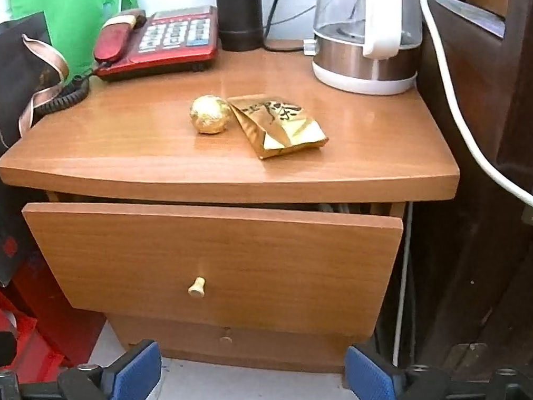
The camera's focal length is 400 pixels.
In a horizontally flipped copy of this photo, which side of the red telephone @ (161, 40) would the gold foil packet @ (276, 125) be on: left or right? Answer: left
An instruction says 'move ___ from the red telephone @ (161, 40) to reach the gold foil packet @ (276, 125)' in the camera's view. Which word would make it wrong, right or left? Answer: left
